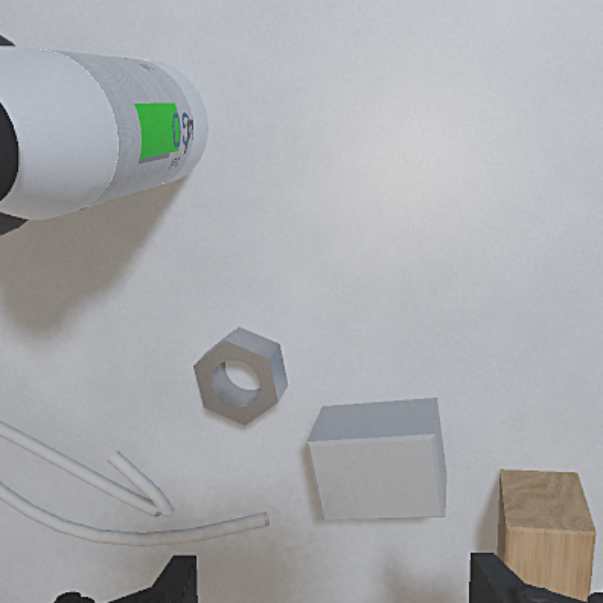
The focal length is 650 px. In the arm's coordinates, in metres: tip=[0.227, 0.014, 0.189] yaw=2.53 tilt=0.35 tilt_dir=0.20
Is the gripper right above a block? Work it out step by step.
Block: at (379, 460)
Going straight down, the gripper lands at: (387, 373)
Gap right in the image ≈ 0.001 m
Gap up in the image ≈ -0.021 m
Image right, in the arm's axes = (cos(yaw), sin(yaw)) = (cos(2.53), sin(2.53)) = (-0.819, 0.574)
Image up, in the arm's axes = (-sin(yaw), cos(yaw)) = (-0.574, -0.819)
Move = gap right × image right + gap up × image up = 0.001 × (-0.819, 0.574) + (-0.021) × (-0.574, -0.819) = (0.011, 0.018) m
New position = tip + move = (0.227, 0.014) + (0.011, 0.018) = (0.238, 0.032) m
Length of the move = √(0.011² + 0.018²) = 0.021 m
Lined up (within 0.02 m)? 0.021 ≥ 0.02, so no
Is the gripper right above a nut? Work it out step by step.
Nut: at (229, 392)
Going straight down, the gripper lands at: (387, 373)
Gap right in the image ≈ -0.064 m
Gap up in the image ≈ -0.011 m
Image right, in the arm's axes = (cos(yaw), sin(yaw)) = (cos(2.53), sin(2.53)) = (-0.819, 0.574)
Image up, in the arm's axes = (-sin(yaw), cos(yaw)) = (-0.574, -0.819)
Move = gap right × image right + gap up × image up = -0.064 × (-0.819, 0.574) + (-0.011) × (-0.574, -0.819) = (0.059, -0.028) m
New position = tip + move = (0.227, 0.014) + (0.059, -0.028) = (0.286, -0.014) m
Length of the move = √(0.059² + (-0.028)²) = 0.065 m
Lined up (within 0.02 m)? 0.065 ≥ 0.02, so no
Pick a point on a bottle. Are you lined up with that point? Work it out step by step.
Bottle: at (29, 133)
Going straight down, the gripper lands at: (387, 373)
Gap right in the image ≈ -0.077 m
Gap up in the image ≈ 0.094 m
Image right, in the arm's axes = (cos(yaw), sin(yaw)) = (cos(2.53), sin(2.53)) = (-0.819, 0.574)
Image up, in the arm's axes = (-sin(yaw), cos(yaw)) = (-0.574, -0.819)
Move = gap right × image right + gap up × image up = -0.077 × (-0.819, 0.574) + 0.094 × (-0.574, -0.819) = (0.009, -0.121) m
New position = tip + move = (0.227, 0.014) + (0.009, -0.121) = (0.236, -0.107) m
Length of the move = √(0.009² + (-0.121)²) = 0.121 m
Lined up (within 0.02 m)? 0.121 ≥ 0.02, so no
